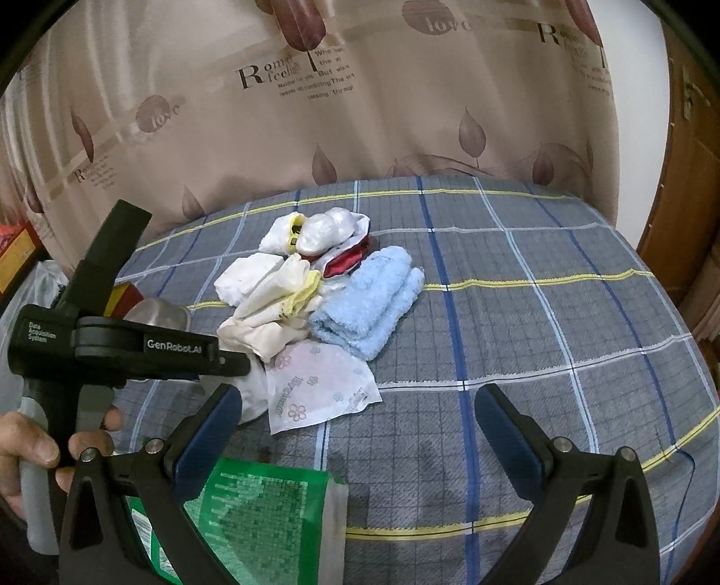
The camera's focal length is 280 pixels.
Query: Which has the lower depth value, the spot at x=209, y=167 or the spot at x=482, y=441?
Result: the spot at x=482, y=441
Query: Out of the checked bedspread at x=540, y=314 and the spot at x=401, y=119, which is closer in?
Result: the checked bedspread at x=540, y=314
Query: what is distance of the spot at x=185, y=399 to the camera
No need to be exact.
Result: 9 inches
